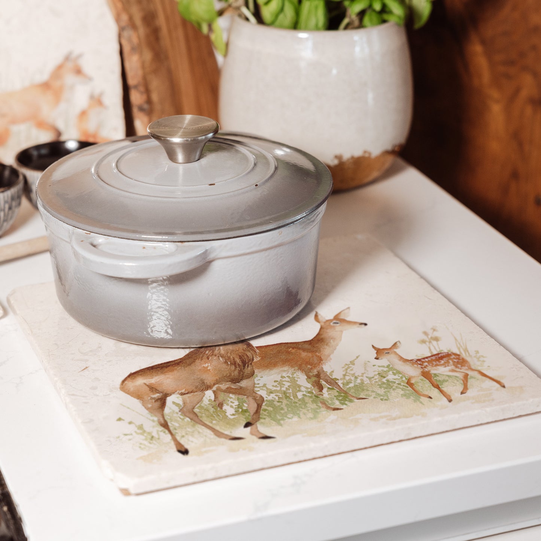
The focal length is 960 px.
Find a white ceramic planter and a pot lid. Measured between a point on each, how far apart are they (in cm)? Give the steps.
White ceramic planter: pixel (322, 94), depth: about 88.6 cm
Pot lid: pixel (184, 184), depth: about 65.5 cm
Offset across the image: about 14.8 cm
Depth offset = 88.6 - 65.5 = 23.1 cm
Distance = sqrt(offset across the image^2 + depth offset^2) = sqrt(14.8^2 + 23.1^2) = 27.4 cm
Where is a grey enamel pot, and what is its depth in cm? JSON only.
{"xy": [184, 235], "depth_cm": 61.3}
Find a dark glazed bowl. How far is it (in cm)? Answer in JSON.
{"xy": [43, 160], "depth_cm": 92.6}
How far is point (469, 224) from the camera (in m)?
0.92
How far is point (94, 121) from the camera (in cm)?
104.8
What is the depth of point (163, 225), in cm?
62.0
